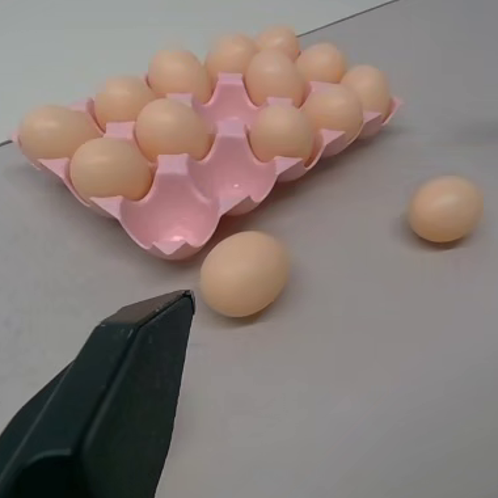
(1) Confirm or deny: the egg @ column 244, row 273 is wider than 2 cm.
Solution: yep
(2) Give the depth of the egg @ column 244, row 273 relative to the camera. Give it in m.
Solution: Relative to the camera, the egg @ column 244, row 273 sits at a depth of 0.233 m.
